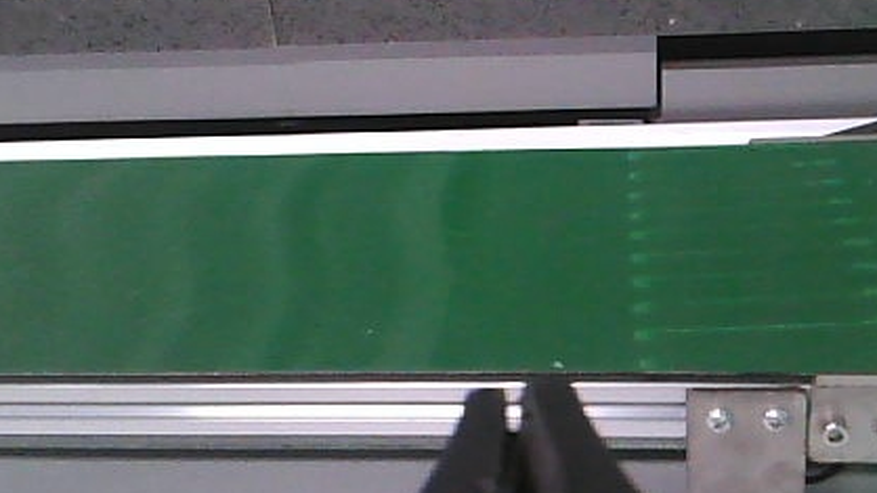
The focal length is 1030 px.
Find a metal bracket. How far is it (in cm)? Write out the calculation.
Position in the image: (747, 433)
Endpoints: (689, 477), (804, 477)
Apparent size = 804 - 689 = 115 px
Real size ≈ 3.3 cm
Depth = focal length × real size / apparent size = 1030 × 3.3 / 115 = 29.6 cm
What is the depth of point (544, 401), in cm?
10.9
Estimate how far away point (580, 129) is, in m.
0.61
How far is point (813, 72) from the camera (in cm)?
59.8
